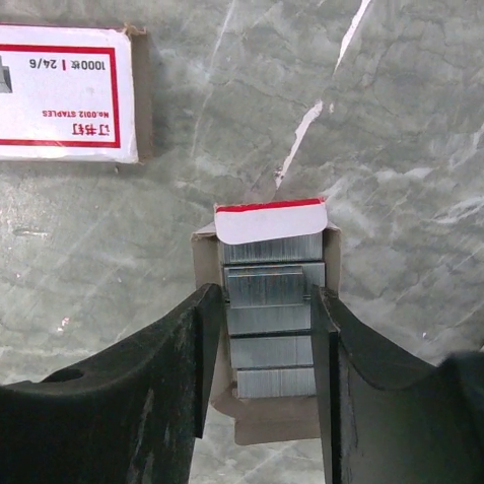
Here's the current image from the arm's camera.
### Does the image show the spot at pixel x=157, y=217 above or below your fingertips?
above

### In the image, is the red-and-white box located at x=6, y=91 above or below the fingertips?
above

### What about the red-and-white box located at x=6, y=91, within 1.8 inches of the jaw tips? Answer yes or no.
no

